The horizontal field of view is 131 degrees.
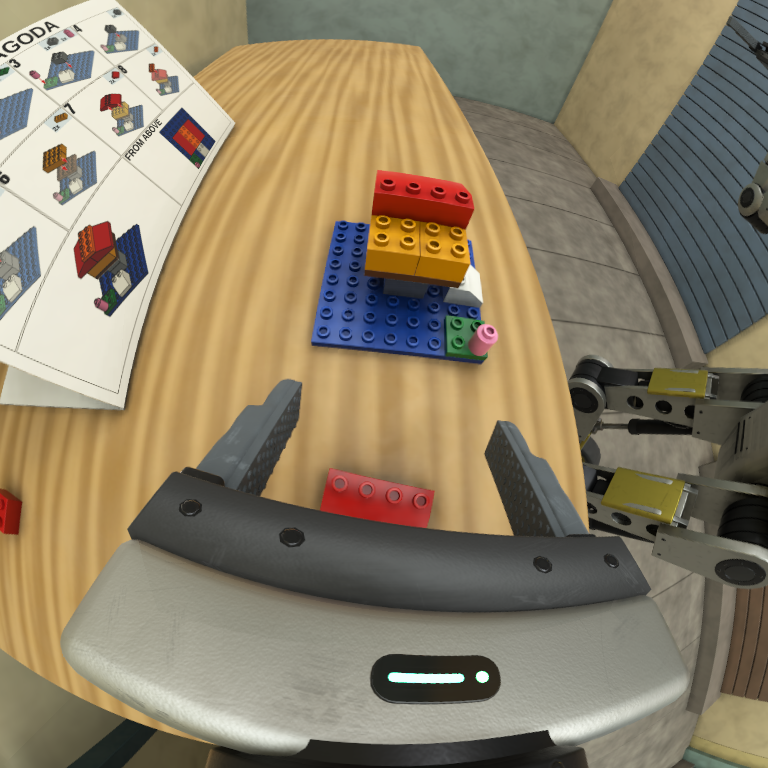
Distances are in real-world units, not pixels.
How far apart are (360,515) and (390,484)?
0.025 meters

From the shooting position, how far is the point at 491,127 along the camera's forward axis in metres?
1.871

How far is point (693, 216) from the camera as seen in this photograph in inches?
43.46

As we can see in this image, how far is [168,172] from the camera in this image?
9.57 inches

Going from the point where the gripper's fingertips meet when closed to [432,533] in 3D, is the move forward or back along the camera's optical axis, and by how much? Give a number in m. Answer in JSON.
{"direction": "back", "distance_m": 0.089}

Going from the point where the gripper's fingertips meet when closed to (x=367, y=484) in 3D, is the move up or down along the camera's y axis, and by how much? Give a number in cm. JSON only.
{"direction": "down", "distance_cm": 4.0}

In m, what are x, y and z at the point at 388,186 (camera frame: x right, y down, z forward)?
(0.003, -0.119, 0.178)

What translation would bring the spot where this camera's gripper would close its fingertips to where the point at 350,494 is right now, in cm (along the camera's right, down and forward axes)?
(-2.6, 4.7, 3.3)

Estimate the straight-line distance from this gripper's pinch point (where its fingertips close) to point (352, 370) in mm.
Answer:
90

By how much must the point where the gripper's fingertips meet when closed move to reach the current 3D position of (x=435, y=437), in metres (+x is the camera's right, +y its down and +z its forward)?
(0.028, 0.020, 0.071)

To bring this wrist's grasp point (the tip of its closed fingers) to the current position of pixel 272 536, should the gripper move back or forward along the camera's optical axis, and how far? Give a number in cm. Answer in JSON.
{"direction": "back", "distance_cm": 9.8}

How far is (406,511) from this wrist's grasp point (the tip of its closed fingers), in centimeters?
6.6

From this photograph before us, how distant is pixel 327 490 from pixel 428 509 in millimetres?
60

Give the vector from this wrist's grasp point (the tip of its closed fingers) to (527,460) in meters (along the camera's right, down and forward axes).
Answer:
(0.049, 0.013, -0.033)

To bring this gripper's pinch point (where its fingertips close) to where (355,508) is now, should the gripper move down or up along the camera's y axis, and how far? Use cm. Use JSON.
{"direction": "down", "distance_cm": 5.5}

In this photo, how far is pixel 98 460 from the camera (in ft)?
0.596

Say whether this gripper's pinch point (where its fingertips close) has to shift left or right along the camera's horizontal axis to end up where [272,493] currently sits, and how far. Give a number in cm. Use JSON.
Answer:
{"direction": "left", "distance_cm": 7.7}

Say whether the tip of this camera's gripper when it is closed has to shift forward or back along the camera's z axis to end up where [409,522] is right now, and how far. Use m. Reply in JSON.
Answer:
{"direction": "forward", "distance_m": 0.033}

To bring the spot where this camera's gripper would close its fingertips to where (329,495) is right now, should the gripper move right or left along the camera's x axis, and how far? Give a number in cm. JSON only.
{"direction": "left", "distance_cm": 3.8}

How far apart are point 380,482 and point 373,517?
0.070 feet
